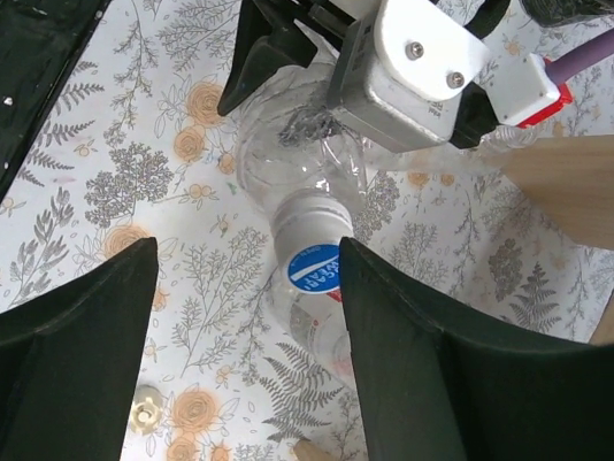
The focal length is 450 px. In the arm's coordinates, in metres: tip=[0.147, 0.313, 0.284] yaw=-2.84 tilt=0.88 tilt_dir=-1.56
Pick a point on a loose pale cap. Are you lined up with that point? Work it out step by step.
Loose pale cap: pixel (150, 409)
Where the gripper would land if lowered vertically: (153, 201)
Error right in the picture: about -0.007 m
Error up in the picture: about -0.186 m
Picture right, in the arm's axes = (cos(yaw), sin(yaw)) = (cos(-2.84), sin(-2.84)) = (-0.955, -0.297)
Picture up, in the arm's axes = (-sin(yaw), cos(yaw)) = (0.297, -0.955)
Move = error right * picture right + error up * picture up = -0.007 * (-0.955, -0.297) + (-0.186) * (0.297, -0.955) = (-0.049, 0.180) m
New position = tip + move = (0.147, 0.313) + (-0.049, 0.180) = (0.098, 0.493) m
Length of the move = sqrt((-0.049)^2 + 0.180^2) = 0.187 m
Lined up (within 0.02 m)? 0.187 >= 0.02, so no
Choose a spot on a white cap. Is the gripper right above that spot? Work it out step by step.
White cap: pixel (314, 254)
Where the gripper would land if lowered vertically: (153, 201)
Error right in the picture: about 0.026 m
Error up in the picture: about -0.004 m
Picture right, in the arm's axes = (cos(yaw), sin(yaw)) = (cos(-2.84), sin(-2.84)) = (-0.955, -0.297)
Picture up, in the arm's axes = (-sin(yaw), cos(yaw)) = (0.297, -0.955)
Move = error right * picture right + error up * picture up = 0.026 * (-0.955, -0.297) + (-0.004) * (0.297, -0.955) = (-0.026, -0.004) m
New position = tip + move = (0.147, 0.313) + (-0.026, -0.004) = (0.121, 0.309) m
Length of the move = sqrt((-0.026)^2 + (-0.004)^2) = 0.026 m
Lined up (within 0.02 m)? 0.026 >= 0.02, so no
